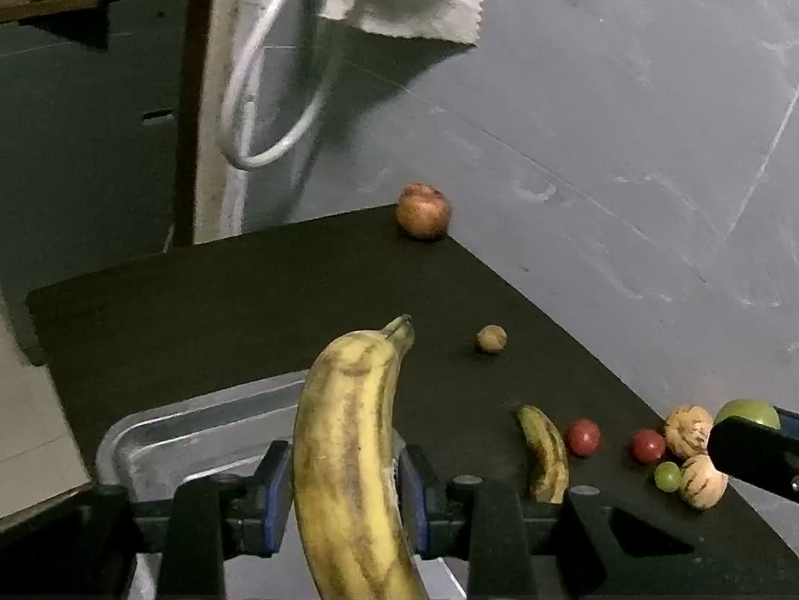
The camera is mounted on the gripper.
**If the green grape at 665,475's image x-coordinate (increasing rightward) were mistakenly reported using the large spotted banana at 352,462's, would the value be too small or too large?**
Too small

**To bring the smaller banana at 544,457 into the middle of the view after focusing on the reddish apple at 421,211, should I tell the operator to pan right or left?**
Right

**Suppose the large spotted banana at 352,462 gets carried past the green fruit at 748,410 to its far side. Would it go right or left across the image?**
Right

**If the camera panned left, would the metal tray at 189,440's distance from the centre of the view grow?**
No

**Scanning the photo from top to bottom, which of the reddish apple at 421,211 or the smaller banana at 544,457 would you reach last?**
The smaller banana

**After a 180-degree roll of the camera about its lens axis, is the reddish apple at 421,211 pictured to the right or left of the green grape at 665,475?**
Right

